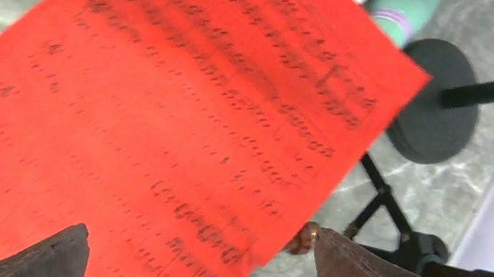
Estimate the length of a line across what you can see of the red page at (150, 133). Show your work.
Physical size ≈ 20.8 cm
Edges: (27, 15), (275, 253)
Apparent size = √((275 - 27)² + (253 - 15)²) = 344 px
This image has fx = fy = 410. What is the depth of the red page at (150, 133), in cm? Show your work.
Depth = focal length × physical size / apparent size = 410 × 20.8 / 344 = 24.8 cm
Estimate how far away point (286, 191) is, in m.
0.263
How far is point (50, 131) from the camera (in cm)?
24.0
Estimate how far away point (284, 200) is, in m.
0.262
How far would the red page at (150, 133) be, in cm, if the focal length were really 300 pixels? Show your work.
Depth = focal length × physical size / apparent size = 300 × 20.8 / 344 = 18.1 cm
